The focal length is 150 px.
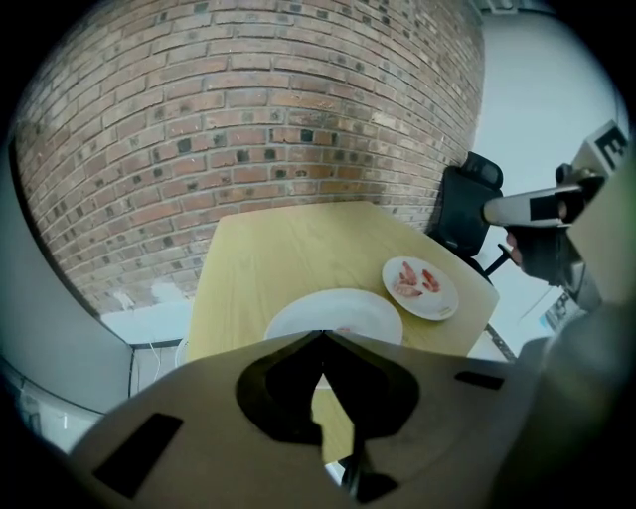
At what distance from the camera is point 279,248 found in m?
0.33

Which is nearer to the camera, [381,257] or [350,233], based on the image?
[381,257]

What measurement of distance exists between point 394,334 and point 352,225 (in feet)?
1.08

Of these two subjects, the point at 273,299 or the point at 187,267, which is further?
the point at 187,267

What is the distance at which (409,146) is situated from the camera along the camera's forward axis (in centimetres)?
56.6

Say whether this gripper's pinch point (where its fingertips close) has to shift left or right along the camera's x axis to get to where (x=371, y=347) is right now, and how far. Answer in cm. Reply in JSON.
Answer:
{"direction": "right", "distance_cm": 2.1}

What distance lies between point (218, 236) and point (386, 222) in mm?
517

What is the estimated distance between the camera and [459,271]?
291 mm

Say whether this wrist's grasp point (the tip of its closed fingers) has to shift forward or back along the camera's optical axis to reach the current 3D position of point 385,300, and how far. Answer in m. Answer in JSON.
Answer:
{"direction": "forward", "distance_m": 0.099}

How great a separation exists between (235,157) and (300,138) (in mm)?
217

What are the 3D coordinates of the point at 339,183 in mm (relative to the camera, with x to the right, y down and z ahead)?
(77, -295, 569)

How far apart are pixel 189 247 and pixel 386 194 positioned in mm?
911

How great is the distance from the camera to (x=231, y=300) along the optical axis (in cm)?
21.2

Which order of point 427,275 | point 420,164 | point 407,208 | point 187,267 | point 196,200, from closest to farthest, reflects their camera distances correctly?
point 427,275
point 196,200
point 187,267
point 420,164
point 407,208

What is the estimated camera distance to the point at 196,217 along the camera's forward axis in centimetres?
42.2

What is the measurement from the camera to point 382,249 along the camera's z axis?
346 millimetres

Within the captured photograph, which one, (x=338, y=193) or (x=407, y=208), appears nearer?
(x=338, y=193)

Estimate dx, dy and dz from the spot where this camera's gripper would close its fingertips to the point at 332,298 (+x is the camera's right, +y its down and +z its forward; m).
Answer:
(0.010, 0.010, 0.106)

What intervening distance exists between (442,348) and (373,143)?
68.7 cm

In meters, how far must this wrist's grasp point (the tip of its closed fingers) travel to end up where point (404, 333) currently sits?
0.14

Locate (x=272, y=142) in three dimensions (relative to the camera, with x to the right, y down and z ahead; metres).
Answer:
(-0.149, -0.356, 0.392)

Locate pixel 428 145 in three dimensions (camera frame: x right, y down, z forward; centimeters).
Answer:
(58.5, -59.8, 59.2)

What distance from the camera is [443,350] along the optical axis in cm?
15.5

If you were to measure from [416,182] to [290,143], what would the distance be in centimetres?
72.3

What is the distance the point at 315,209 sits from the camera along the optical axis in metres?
0.53

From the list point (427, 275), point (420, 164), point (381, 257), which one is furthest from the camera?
point (420, 164)

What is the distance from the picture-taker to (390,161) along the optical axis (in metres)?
0.58
